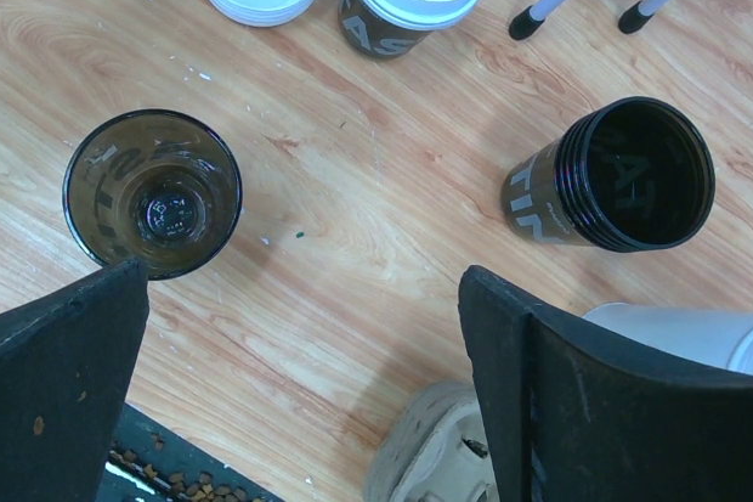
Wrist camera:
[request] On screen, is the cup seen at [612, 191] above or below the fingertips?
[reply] Above.
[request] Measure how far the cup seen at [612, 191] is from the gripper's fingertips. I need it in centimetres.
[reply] 30.1 cm.
